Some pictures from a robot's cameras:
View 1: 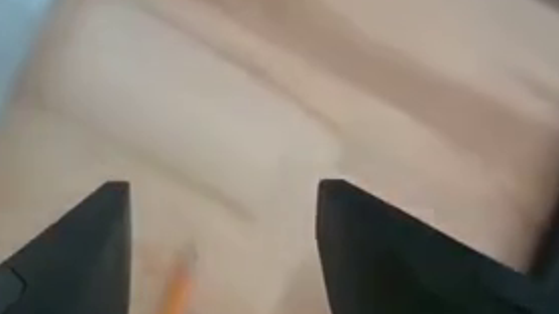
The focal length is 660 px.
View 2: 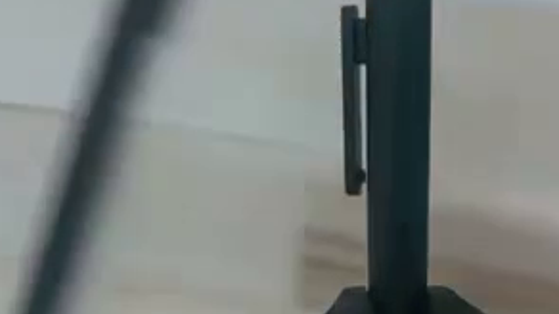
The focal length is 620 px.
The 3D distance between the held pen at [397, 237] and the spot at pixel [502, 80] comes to 3 inches.
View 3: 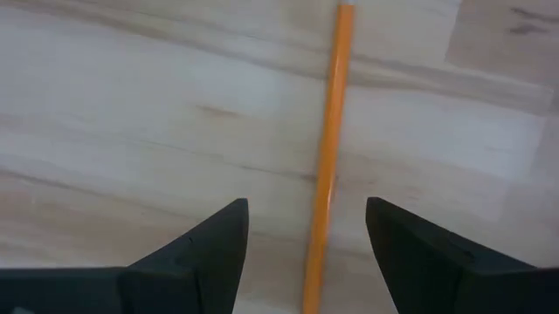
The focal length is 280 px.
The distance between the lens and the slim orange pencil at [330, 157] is 5 inches.
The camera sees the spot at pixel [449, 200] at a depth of 5 inches.
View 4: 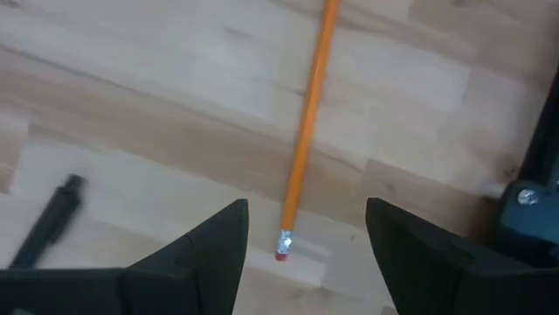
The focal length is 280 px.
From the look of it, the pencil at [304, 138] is 7 inches from the camera.
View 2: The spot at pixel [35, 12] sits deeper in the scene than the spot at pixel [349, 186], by 4 inches.
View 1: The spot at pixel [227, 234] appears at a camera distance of 13 inches.
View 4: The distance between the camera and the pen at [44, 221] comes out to 6 inches.
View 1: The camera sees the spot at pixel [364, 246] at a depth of 4 inches.
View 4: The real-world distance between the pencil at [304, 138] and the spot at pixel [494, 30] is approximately 5 inches.
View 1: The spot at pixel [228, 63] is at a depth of 12 inches.
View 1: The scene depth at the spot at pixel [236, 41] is 13 inches.
